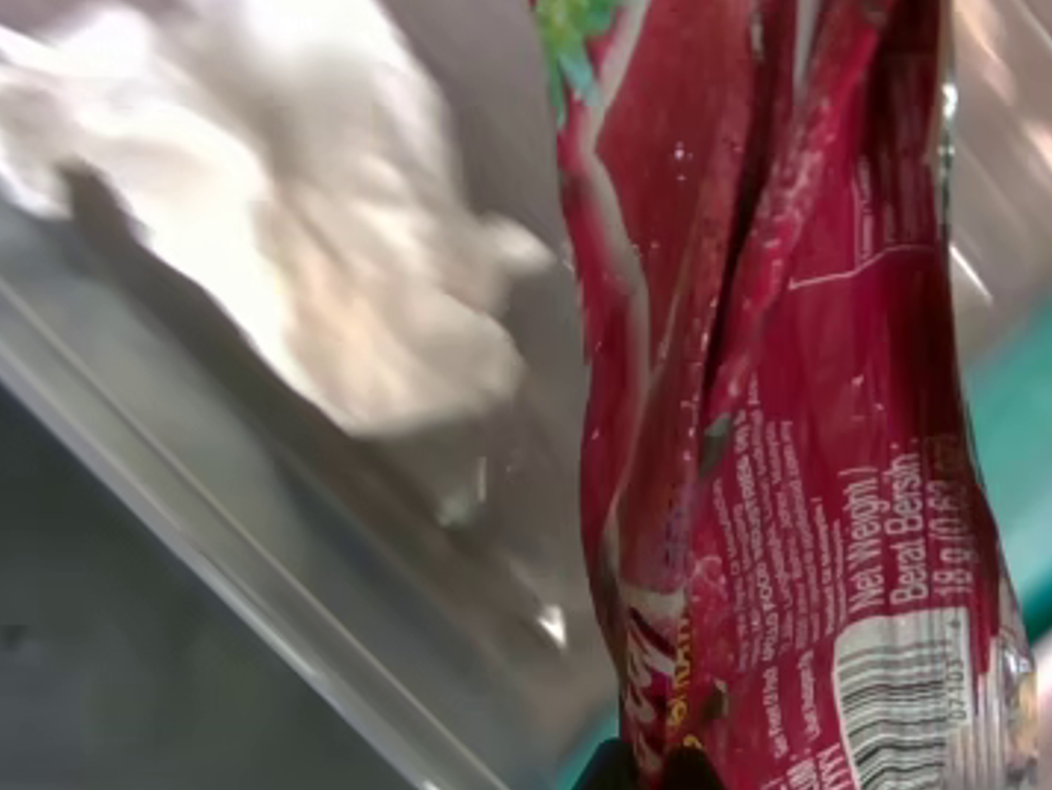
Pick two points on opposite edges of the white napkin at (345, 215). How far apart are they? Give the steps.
Physical size ≈ 14.9 cm
Edges: (87, 4), (518, 357)
Size in pixels = √((518 − 87)² + (357 − 4)²) = 557 px
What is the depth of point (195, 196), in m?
0.21
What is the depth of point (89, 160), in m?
0.21
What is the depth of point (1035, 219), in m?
0.27
